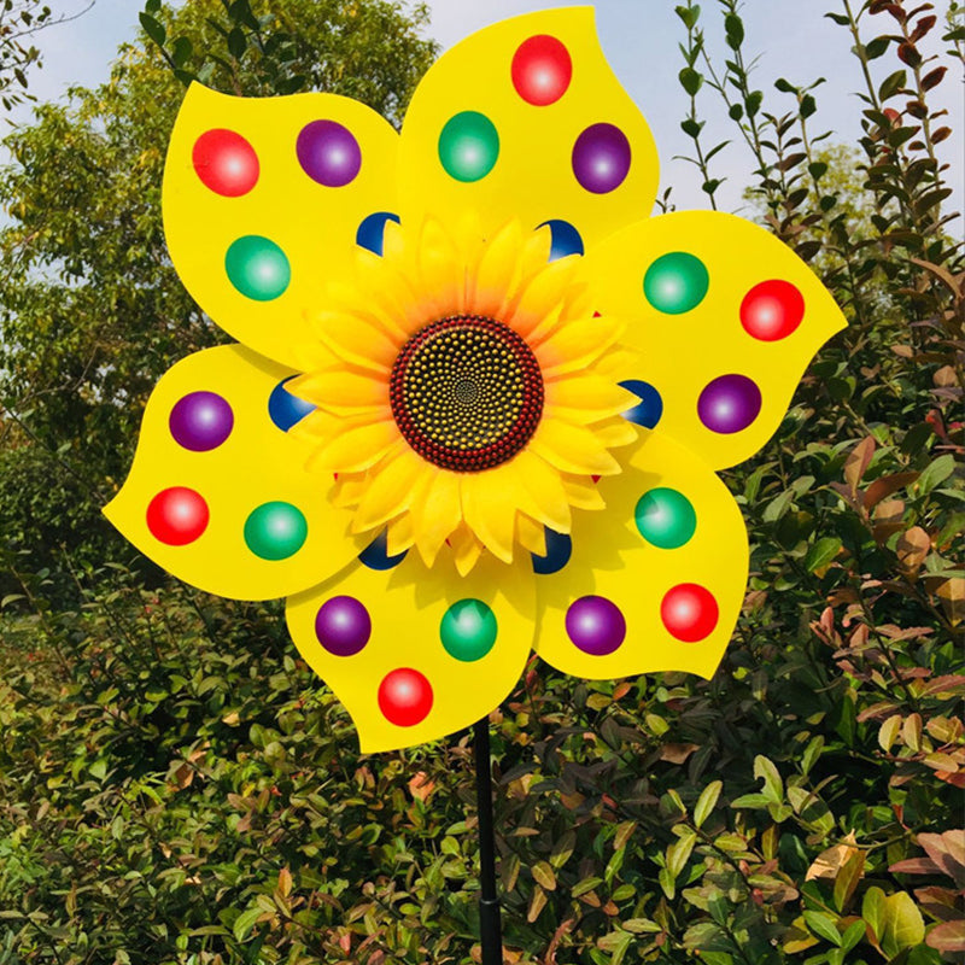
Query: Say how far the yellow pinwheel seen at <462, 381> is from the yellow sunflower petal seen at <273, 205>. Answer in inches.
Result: Around 5.3 in.
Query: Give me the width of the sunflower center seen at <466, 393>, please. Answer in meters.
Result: Best guess: 0.073 m.
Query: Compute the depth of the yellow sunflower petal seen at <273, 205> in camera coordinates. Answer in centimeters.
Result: 63.0 cm, roughly.
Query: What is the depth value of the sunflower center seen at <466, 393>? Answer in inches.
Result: Looks like 23.4 in.
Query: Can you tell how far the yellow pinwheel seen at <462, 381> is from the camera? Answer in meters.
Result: 0.594 m, roughly.
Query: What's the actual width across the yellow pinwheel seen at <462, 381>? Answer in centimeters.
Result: 35.1 cm, roughly.
